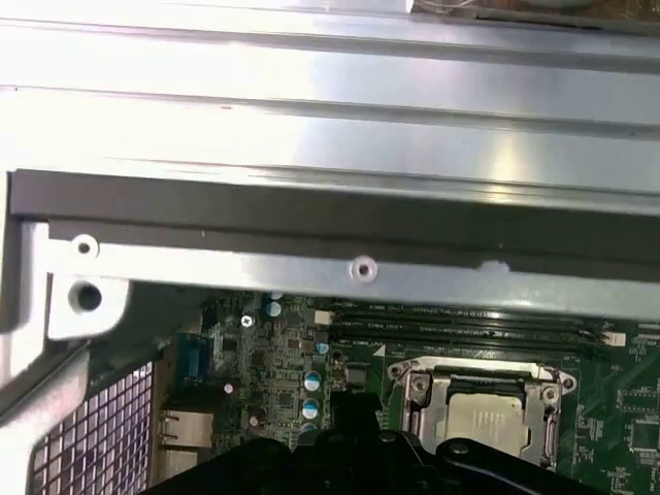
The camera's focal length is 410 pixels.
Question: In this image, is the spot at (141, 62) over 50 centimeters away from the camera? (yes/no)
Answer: No

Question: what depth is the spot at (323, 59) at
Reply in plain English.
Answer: Depth: 24.0 centimeters.

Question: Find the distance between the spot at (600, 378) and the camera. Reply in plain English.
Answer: Roughly 22.2 centimeters.

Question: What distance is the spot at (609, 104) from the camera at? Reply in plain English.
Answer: I'd say 24.3 centimeters.

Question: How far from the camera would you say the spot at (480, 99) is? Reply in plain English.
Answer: Its depth is about 24.4 centimeters.

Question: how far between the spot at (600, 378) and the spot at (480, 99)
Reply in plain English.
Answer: My estimate is 17.3 centimeters.

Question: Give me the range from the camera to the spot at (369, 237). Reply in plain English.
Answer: It's about 7.2 centimeters away.

